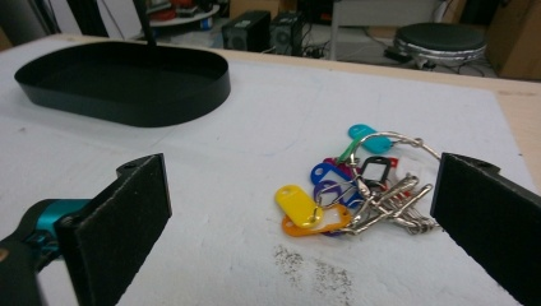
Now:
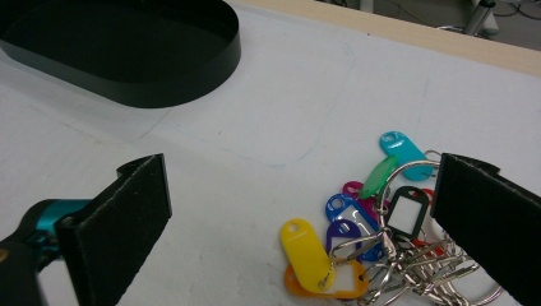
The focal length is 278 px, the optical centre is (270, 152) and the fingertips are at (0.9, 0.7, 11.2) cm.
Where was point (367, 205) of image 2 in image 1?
[343, 167]
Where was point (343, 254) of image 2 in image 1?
[329, 200]
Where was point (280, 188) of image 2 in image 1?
[271, 168]
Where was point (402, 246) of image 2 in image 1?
[374, 190]
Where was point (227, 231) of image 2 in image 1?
[230, 200]
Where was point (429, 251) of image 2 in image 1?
[398, 193]
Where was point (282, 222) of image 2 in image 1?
[276, 189]
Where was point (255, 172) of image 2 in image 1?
[250, 160]
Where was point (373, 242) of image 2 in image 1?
[352, 191]
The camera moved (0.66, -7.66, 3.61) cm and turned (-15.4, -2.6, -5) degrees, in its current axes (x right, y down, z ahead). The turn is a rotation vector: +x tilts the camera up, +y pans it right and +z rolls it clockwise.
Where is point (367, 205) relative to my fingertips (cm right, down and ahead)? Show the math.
Match in image 1: (343, 167)
Lens distortion: small
With the camera's turn undone = (343, 167) rotated by (15.4, 2.6, 5) degrees = (360, 98)
Parallax in y = 98 - 205 = -107 px
Pixels from centre = 98 - 152 = -54 px
Depth = (focal length · move down - pixels from centre · move ahead) / parallax = (278 · (-7.66) - (-54) · 3.61) / (-107) = (-2129.48 - (-194.94)) / (-107) = -1934.54 / (-107) = 18.1 cm
Right of the camera = (x - centre x) · depth / focal length = (367 - 270) · 18.1 / 278 = 6.3 cm
Down from the camera = (y - centre y) · depth / focal length = (205 - 152) · 18.1 / 278 = 3.5 cm
From the fingertips = (right, down, depth) - fingertips = (6.3, 3.5, 18.1) - (0.9, 0.7, 11.2) = (5.4, 2.8, 6.9) cm
Is that point where the fingertips would close? no
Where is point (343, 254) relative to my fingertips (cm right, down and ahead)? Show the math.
Match in image 1: (329, 200)
Lens distortion: small
With the camera's turn undone = (329, 200) rotated by (15.4, 2.6, 5) degrees = (340, 130)
Parallax in y = 130 - 254 = -124 px
Pixels from centre = 130 - 152 = -22 px
Depth = (focal length · move down - pixels from centre · move ahead) / parallax = (278 · (-7.66) - (-22) · 3.61) / (-124) = (-2129.48 - (-79.42)) / (-124) = -2050.06 / (-124) = 16.5 cm
Right of the camera = (x - centre x) · depth / focal length = (343 - 270) · 16.5 / 278 = 4.3 cm
Down from the camera = (y - centre y) · depth / focal length = (254 - 152) · 16.5 / 278 = 6.1 cm
From the fingertips = (right, down, depth) - fingertips = (4.3, 6.1, 16.5) - (0.9, 0.7, 11.2) = (3.4, 5.4, 5.3) cm
Is that point where the fingertips would close? no
